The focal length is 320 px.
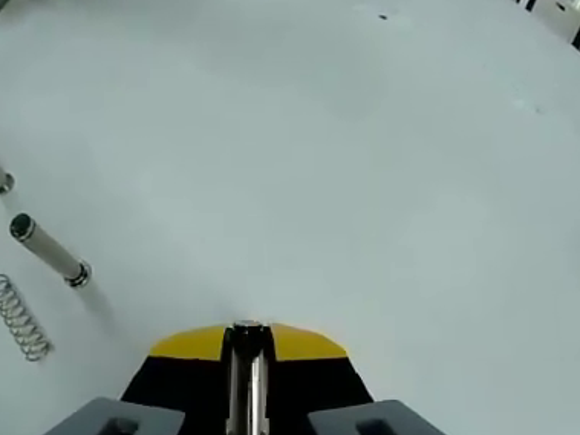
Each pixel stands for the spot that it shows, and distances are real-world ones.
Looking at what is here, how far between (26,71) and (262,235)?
0.292 metres

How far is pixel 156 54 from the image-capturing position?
24.1 centimetres

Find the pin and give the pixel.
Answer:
(248,385)

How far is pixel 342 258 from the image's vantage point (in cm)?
17.3

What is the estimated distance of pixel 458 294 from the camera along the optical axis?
171mm

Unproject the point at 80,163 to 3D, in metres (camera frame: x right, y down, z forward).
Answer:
(-0.136, -0.034, 0.178)

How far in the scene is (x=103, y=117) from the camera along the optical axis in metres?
0.200

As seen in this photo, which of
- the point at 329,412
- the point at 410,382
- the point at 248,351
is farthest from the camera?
the point at 410,382

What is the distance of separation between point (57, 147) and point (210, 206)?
0.409 feet

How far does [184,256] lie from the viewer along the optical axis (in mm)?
161

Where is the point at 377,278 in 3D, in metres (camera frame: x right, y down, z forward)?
(0.048, 0.033, 0.170)

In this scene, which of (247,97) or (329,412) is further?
(247,97)

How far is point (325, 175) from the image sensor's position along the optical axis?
19.8cm

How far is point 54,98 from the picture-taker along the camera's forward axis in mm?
204

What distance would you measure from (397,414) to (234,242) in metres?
0.126

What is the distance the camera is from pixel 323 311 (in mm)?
157

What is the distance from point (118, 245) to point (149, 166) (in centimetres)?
5.5
